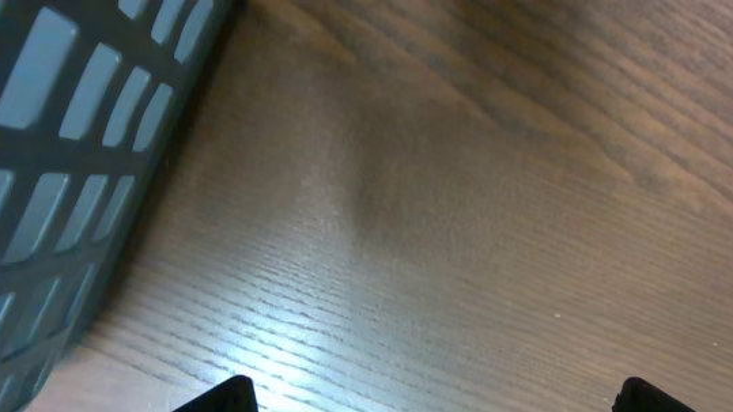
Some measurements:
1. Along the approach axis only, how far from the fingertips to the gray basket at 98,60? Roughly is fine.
5 cm
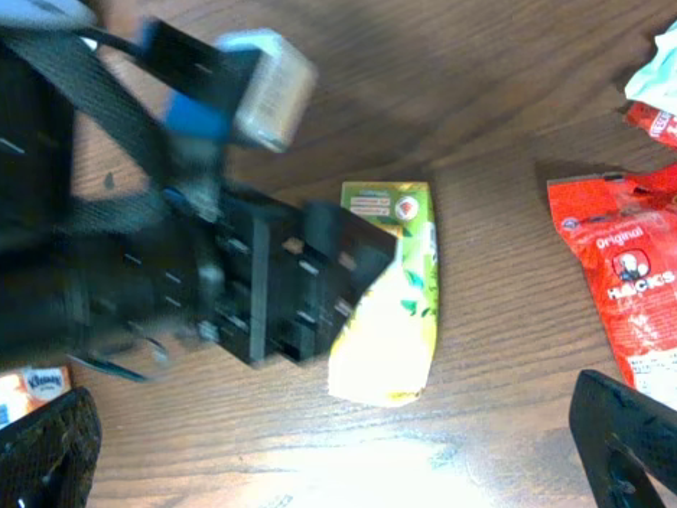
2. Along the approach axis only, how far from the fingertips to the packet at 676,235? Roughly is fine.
16 cm
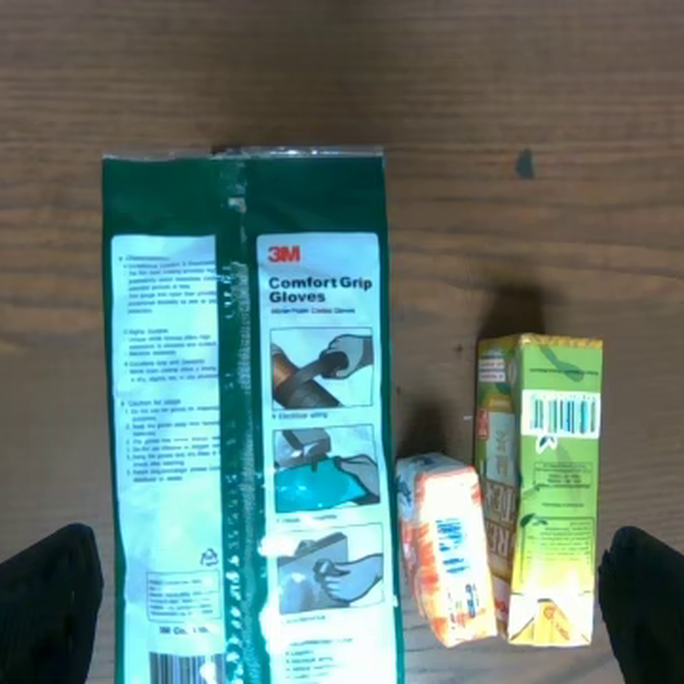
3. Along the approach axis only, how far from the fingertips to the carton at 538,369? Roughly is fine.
16 cm
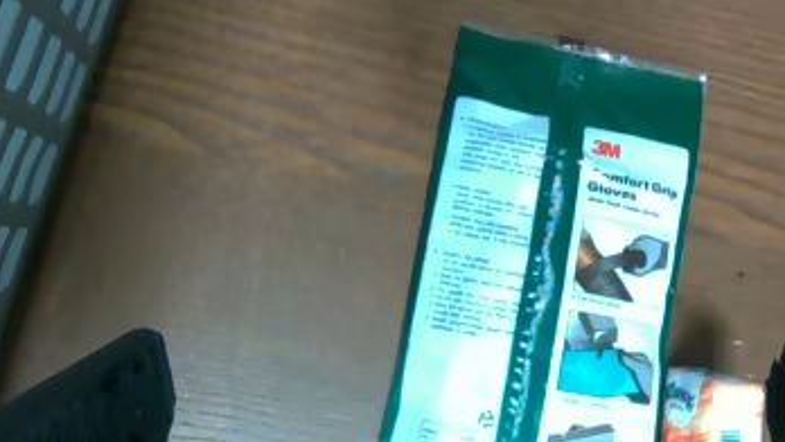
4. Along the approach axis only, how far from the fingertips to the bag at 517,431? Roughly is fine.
17 cm
